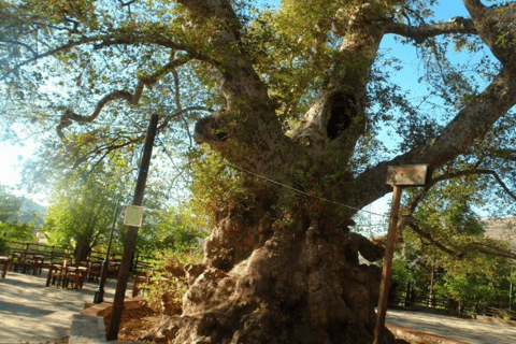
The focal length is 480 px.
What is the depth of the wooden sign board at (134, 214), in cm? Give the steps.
Edges: (133, 205), (133, 226)
True size ≈ 30.7 cm
Size in the image = 226 - 205 = 21 px
Distance from the camera = focal length * true size / size in the image = 480 * 30.7 / 21 = 701.7 cm
